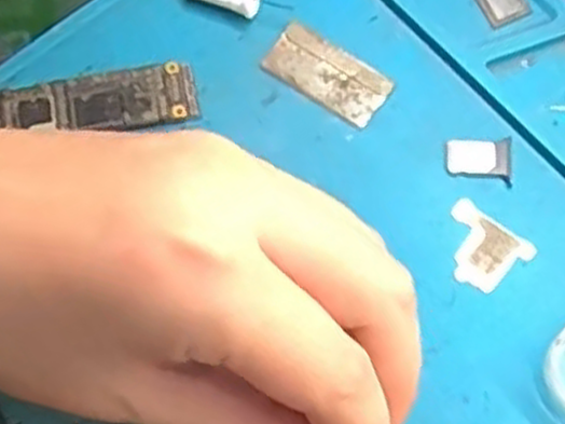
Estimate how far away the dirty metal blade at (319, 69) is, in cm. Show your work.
Endpoints: (276, 40), (382, 107)
Actual span ≈ 3.9 cm
Apparent span = √((382 − 276)² + (107 − 40)²) = 125 px
Focal length ≈ 830 px
Depth = focal length × actual span / apparent span = 830 × 3.9 / 125 = 25.9 cm
